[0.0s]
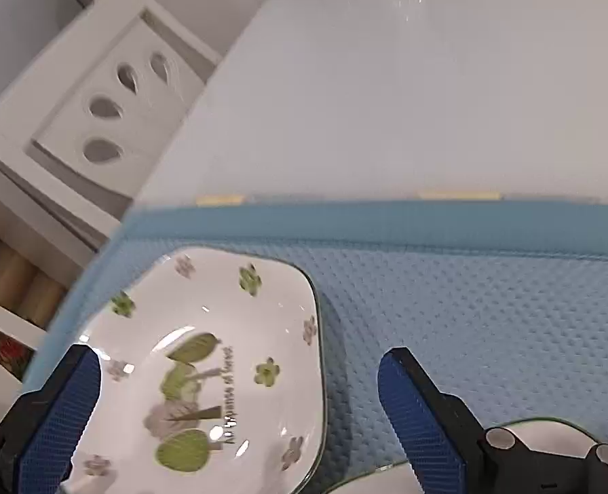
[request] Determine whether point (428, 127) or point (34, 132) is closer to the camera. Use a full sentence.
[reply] Of point (428, 127) and point (34, 132), the one in front from the camera's view is point (428, 127).
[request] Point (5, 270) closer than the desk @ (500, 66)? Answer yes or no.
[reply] no
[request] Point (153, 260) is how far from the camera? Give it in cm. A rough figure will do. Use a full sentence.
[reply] The camera sees point (153, 260) at a depth of 32 cm.
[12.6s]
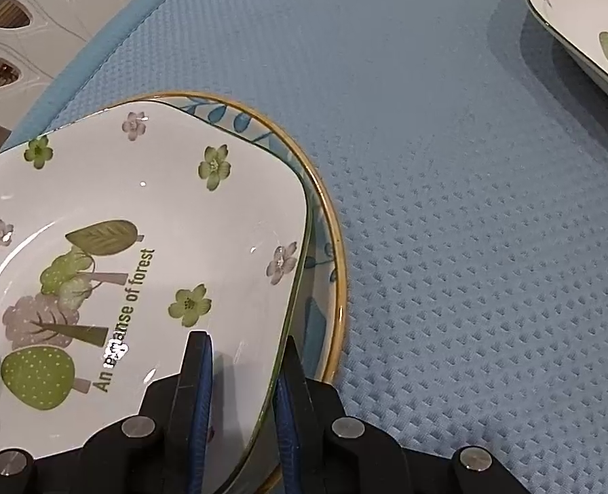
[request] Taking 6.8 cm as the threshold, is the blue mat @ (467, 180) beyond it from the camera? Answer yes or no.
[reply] yes
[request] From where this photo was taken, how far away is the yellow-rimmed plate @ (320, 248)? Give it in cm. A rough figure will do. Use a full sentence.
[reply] The distance between the lens and the yellow-rimmed plate @ (320, 248) is 13 cm.
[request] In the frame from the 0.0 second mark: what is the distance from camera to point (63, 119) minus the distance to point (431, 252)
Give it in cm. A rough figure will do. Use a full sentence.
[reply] Behind point (431, 252), at a greater camera distance, sits point (63, 119), by 19 cm.
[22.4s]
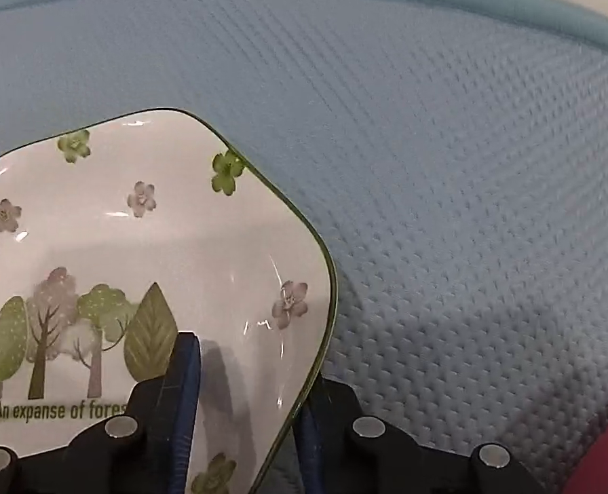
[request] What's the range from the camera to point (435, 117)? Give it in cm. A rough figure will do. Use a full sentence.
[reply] In camera coordinates, point (435, 117) has a depth of 16 cm.
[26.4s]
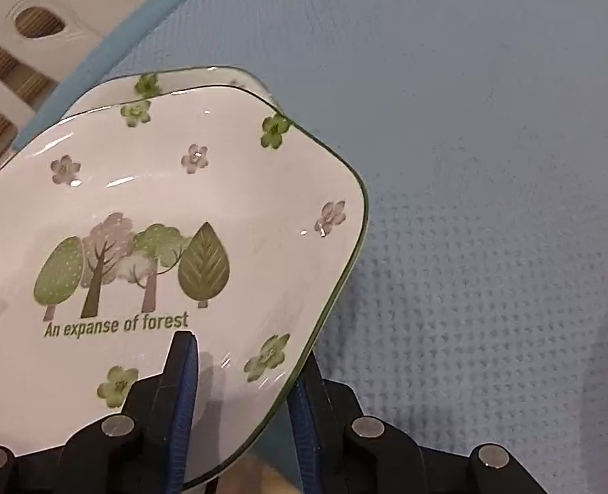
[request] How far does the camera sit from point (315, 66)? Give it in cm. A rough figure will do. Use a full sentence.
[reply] The distance between the lens and point (315, 66) is 24 cm.
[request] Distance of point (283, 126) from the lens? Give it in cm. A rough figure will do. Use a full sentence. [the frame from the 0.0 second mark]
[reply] In camera coordinates, point (283, 126) has a depth of 38 cm.
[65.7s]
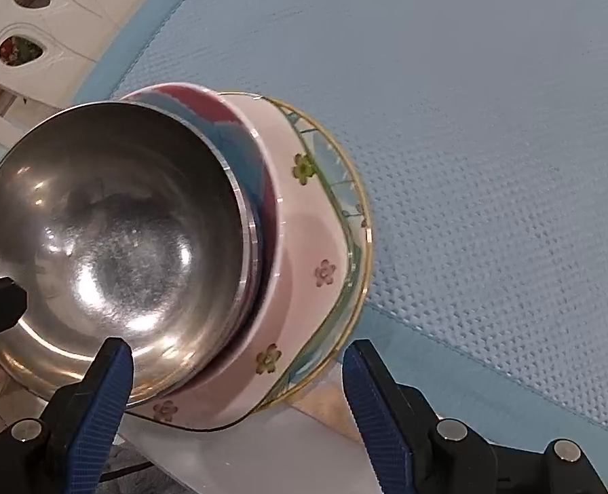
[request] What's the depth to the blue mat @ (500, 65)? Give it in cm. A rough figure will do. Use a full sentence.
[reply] The camera depth at the blue mat @ (500, 65) is 27 cm.
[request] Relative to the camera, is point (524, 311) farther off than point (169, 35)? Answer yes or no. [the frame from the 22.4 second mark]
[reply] no
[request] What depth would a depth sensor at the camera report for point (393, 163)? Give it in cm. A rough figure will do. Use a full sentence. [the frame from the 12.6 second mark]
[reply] Point (393, 163) is at a depth of 18 cm.
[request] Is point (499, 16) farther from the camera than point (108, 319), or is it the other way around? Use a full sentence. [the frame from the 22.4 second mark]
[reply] Looking at point (499, 16) and point (108, 319), the one further back is point (499, 16).
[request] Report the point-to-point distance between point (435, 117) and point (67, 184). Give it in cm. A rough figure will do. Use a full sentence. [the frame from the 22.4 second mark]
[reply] Between point (435, 117) and point (67, 184), the distance is 15 cm.
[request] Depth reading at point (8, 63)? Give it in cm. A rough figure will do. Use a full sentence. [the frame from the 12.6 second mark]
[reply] Point (8, 63) lies at roughly 29 cm from the camera.
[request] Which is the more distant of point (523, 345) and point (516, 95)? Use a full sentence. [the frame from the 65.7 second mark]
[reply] For point (523, 345) versus point (516, 95), the deeper object is point (516, 95).
